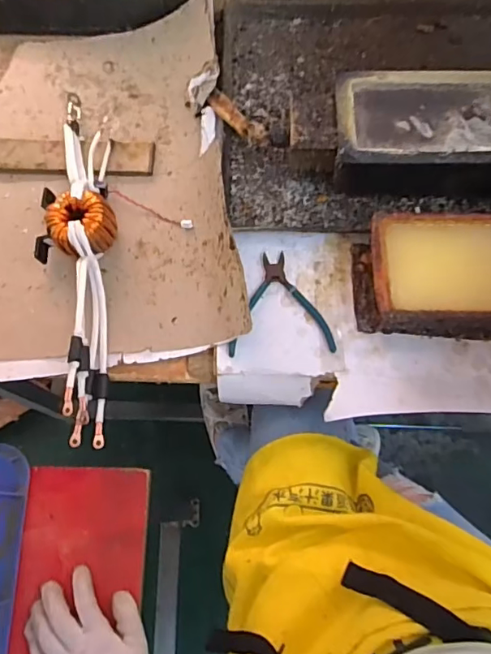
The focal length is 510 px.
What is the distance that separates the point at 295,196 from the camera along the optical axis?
0.696 m

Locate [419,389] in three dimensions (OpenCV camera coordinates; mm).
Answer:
(203, 73, 598)

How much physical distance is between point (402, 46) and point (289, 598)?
782 mm

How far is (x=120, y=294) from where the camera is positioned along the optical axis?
68.9 cm

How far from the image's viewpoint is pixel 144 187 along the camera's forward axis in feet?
2.409

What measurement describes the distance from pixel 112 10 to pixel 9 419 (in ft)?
3.358

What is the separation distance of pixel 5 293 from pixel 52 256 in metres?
0.079

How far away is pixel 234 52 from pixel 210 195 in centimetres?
27.0

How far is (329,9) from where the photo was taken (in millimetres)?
808

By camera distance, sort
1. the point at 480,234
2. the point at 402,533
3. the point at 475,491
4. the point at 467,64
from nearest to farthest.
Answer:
the point at 402,533, the point at 480,234, the point at 467,64, the point at 475,491

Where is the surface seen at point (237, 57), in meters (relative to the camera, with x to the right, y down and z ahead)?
(-0.012, -0.412, 0.782)

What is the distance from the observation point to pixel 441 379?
0.608 meters

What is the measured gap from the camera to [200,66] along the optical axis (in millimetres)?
752

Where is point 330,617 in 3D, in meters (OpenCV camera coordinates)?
(0.083, 0.284, 0.501)

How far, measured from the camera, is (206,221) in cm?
68.3

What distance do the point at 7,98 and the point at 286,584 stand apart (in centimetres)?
79.5

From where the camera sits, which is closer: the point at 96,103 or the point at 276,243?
the point at 276,243

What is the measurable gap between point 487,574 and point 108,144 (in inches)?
27.91

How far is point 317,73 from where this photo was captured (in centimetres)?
77.1

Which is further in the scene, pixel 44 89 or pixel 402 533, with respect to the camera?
pixel 44 89

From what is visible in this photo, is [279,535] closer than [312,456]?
Yes

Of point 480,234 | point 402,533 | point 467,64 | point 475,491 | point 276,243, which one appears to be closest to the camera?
point 402,533

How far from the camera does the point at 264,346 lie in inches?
24.69
